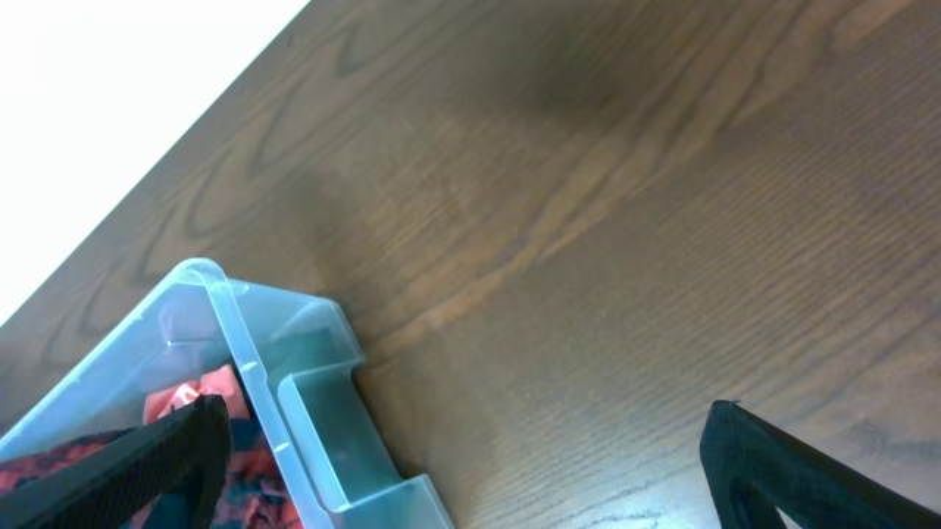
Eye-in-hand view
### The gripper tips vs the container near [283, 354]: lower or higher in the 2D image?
lower

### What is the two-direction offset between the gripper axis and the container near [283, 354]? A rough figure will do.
left 123 mm and down 116 mm

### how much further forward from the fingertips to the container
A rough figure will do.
189 mm

